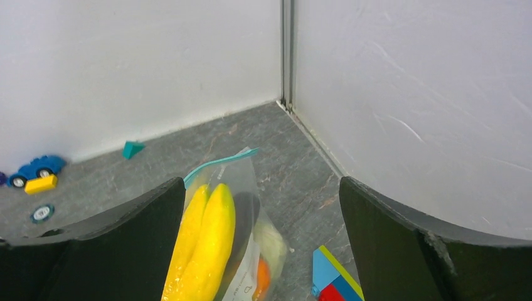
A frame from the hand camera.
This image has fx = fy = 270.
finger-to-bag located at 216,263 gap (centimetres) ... 14.8
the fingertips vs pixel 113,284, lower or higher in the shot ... higher
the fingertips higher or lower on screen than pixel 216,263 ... higher
